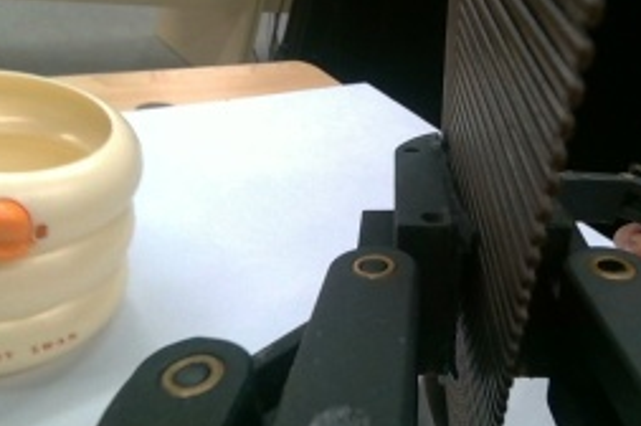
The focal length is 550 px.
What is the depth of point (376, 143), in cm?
53.1
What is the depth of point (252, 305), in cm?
31.0
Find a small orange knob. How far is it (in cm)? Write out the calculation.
Pixel: (1, 226)
Edge pixels: (2, 199), (2, 259)
Apparent size = 259 - 199 = 60 px
True size ≈ 2.1 cm
Distance = focal length · true size / apparent size = 550 · 2.1 / 60 = 19.2 cm
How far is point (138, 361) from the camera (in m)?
0.257
